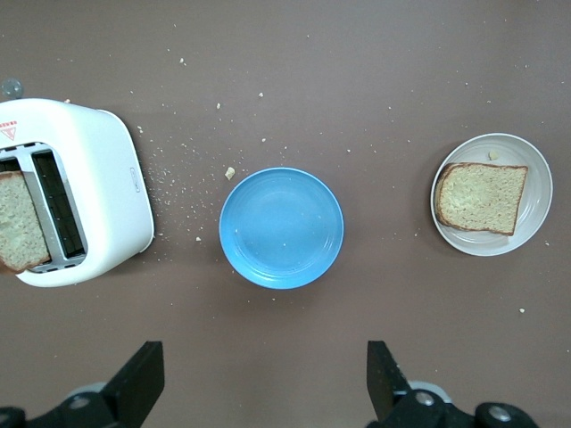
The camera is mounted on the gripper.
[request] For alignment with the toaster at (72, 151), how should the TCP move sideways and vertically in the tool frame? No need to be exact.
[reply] You'd go 9 inches to the left and 5 inches up.
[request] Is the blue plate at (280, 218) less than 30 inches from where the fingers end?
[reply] Yep.
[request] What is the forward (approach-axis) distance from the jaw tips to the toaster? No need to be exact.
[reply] 9 inches.
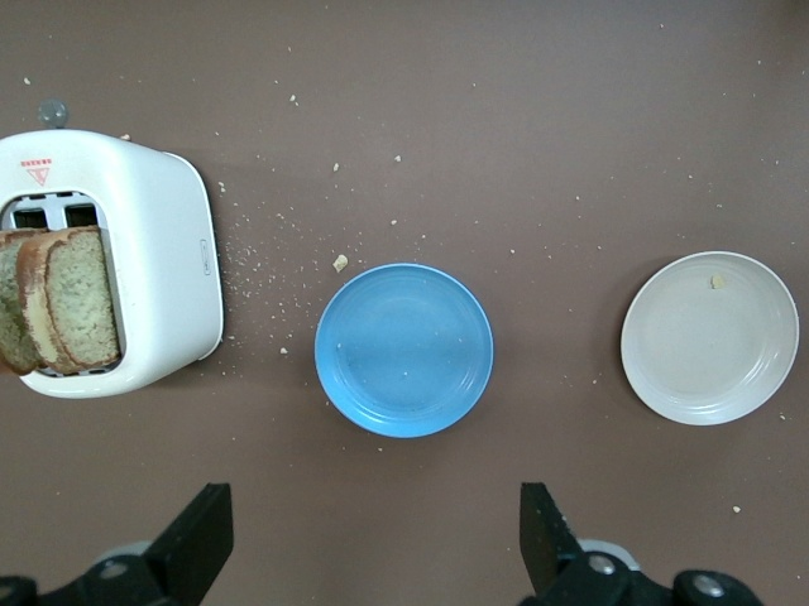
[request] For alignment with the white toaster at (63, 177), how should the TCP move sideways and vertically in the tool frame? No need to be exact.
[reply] You'd go 10 inches to the left and 6 inches up.
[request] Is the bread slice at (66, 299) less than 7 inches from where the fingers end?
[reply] Nope.
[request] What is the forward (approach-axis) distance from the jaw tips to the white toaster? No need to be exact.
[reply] 9 inches.
